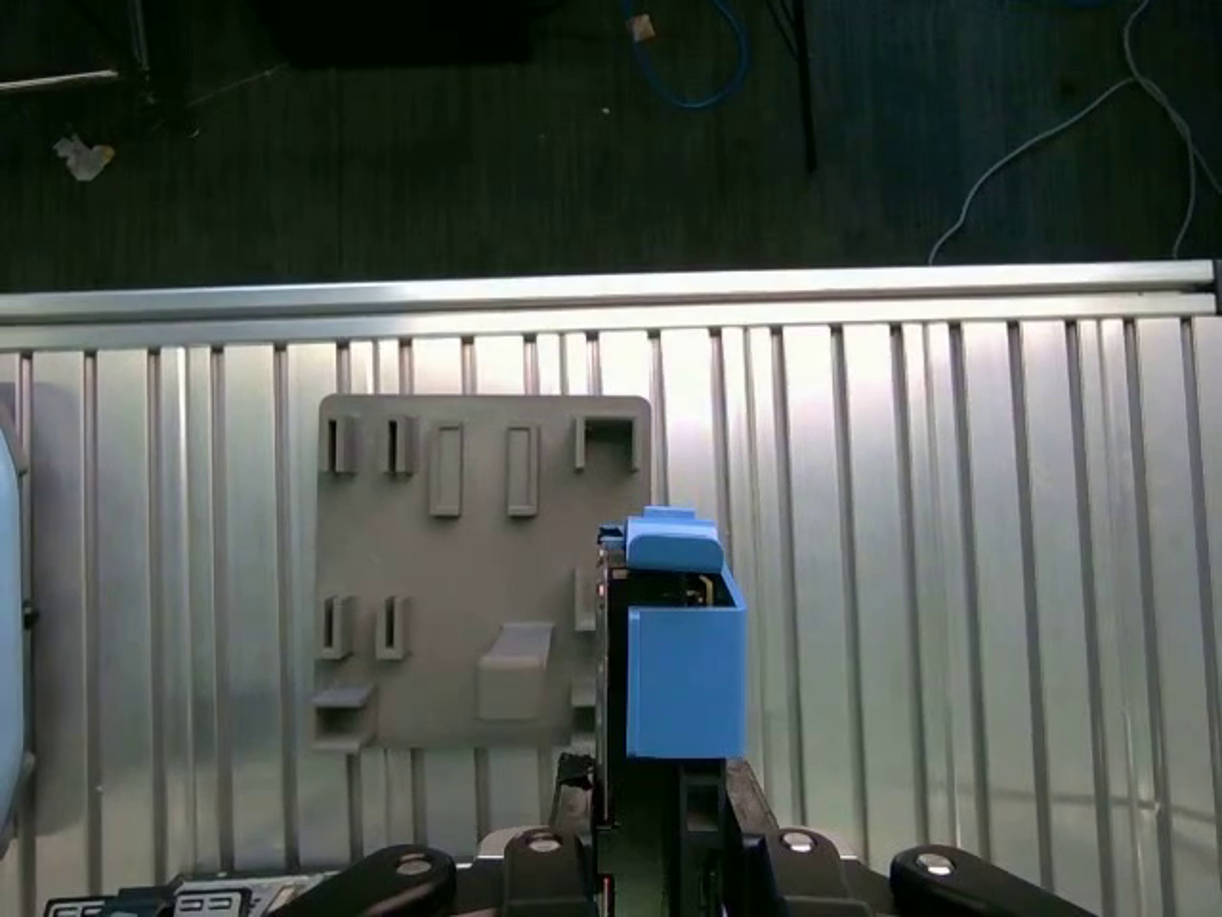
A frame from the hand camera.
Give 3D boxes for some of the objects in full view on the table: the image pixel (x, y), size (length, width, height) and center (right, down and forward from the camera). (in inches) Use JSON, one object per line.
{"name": "gray plastic fixture board", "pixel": [457, 553], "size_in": [8.4, 7.9, 5.7], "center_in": [-3.0, 2.6, 15.8]}

